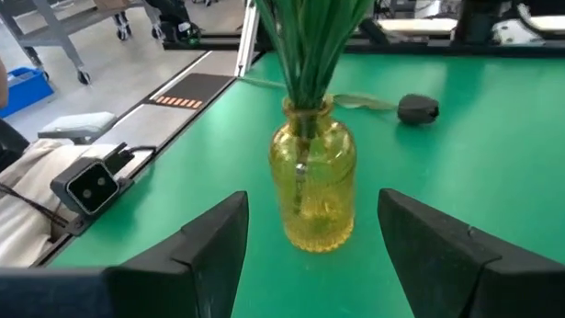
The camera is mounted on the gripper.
The direct distance between the spot at pixel (494, 204) and the amber vase located at (313, 187) works out to 18 cm.
The depth of the amber vase located at (313, 187) is 19 cm.
The spot at pixel (189, 79) and the spot at pixel (153, 60) sit about 78 cm from each other.
The spot at pixel (153, 60) sits deeper in the scene than the spot at pixel (558, 40), by 255 cm.
distance from the spot at pixel (323, 234) to the spot at pixel (272, 127) is roughly 21 cm
The vector from the spot at pixel (558, 40) to the spot at pixel (84, 243) has a length of 66 cm.
